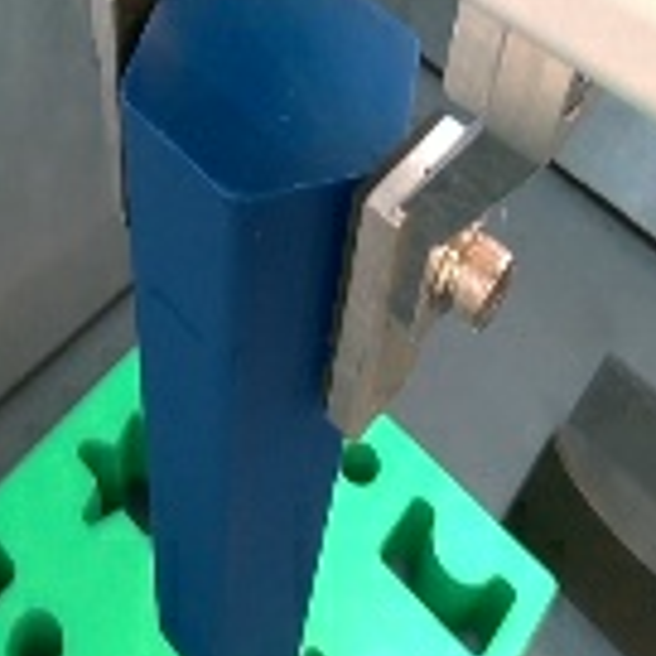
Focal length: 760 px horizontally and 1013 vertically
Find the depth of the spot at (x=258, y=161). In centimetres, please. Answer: Approximately 12.5 centimeters
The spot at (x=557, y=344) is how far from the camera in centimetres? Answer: Approximately 54.3 centimeters
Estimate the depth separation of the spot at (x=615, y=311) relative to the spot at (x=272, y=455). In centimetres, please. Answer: Approximately 40.4 centimeters
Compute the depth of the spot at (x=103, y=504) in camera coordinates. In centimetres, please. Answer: Approximately 41.7 centimeters
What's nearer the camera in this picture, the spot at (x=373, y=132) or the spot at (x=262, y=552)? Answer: The spot at (x=373, y=132)
